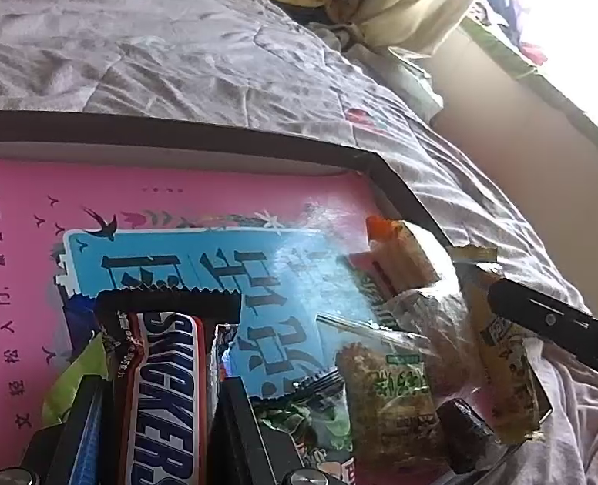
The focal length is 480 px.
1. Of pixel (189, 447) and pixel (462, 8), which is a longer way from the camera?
pixel (462, 8)
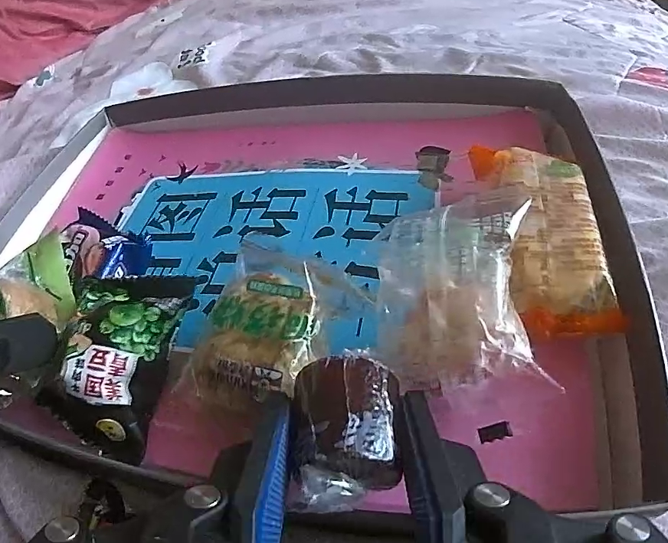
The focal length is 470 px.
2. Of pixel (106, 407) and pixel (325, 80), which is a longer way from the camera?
pixel (325, 80)
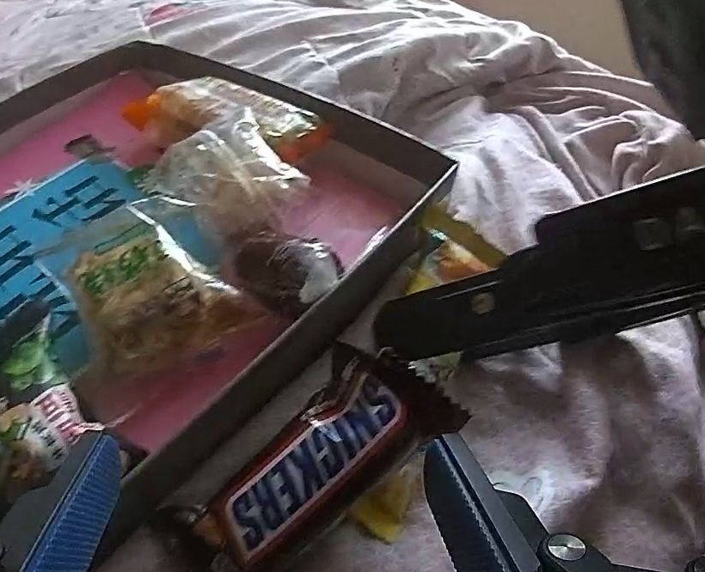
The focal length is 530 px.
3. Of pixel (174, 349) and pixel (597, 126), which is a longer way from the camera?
pixel (597, 126)
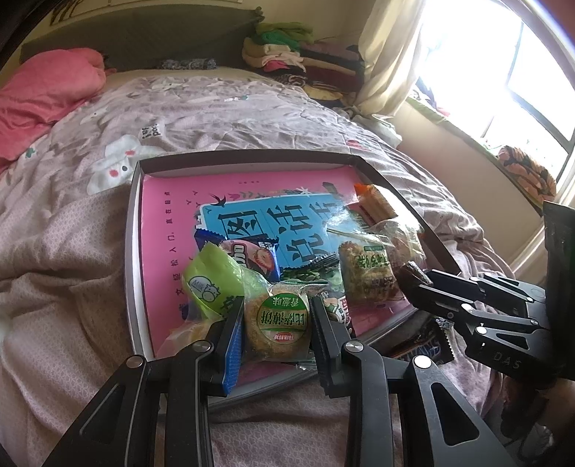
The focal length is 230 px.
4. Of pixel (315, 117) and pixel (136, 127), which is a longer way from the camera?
pixel (315, 117)
